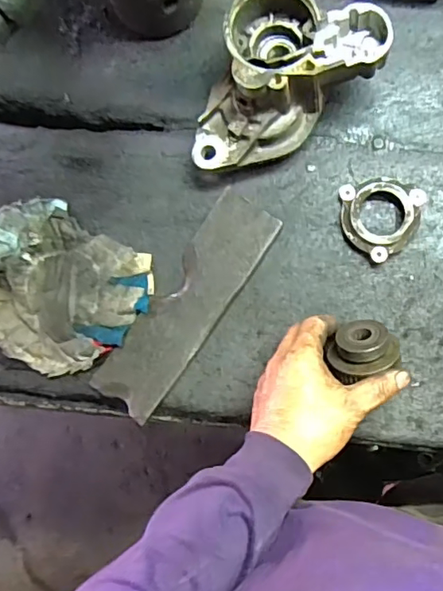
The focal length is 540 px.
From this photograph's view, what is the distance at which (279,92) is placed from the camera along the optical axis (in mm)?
461

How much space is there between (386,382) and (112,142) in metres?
0.36

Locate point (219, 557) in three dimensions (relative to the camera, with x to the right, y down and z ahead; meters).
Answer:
(0.001, 0.173, 0.355)

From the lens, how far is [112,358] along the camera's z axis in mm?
537

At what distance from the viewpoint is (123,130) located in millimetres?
582

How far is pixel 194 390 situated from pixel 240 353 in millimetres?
56

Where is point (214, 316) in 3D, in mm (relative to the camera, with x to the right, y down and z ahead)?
(-2, 22, 526)

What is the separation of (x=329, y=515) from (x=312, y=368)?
0.11m

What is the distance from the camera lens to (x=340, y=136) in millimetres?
527

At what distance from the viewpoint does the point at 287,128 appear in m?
0.50

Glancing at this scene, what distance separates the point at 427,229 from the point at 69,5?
0.43 meters

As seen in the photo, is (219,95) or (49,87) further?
(49,87)

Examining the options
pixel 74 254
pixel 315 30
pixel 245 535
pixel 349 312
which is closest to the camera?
pixel 245 535

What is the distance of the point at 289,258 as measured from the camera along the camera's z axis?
1.721 feet

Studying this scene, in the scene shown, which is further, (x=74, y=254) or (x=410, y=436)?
(x=74, y=254)

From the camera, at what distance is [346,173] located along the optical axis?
52.1 centimetres

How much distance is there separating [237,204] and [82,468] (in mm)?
1072

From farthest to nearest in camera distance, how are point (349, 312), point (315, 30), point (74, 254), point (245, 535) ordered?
point (74, 254) > point (349, 312) > point (315, 30) > point (245, 535)

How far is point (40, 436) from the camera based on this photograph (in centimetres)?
139.1

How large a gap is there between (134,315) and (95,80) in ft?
0.80

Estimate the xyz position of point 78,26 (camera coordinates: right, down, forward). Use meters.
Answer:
(-0.136, -0.270, 0.596)

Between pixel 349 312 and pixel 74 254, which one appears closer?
pixel 349 312

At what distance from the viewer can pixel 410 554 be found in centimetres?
28.6
